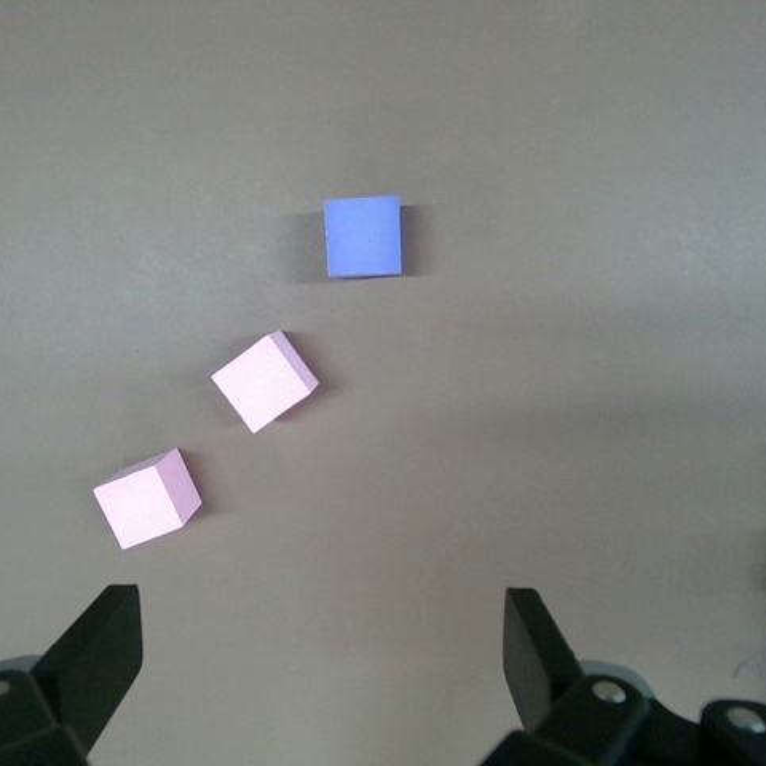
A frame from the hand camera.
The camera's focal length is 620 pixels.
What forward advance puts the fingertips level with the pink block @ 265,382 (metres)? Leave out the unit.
0.351
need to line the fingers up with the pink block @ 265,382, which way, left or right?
left
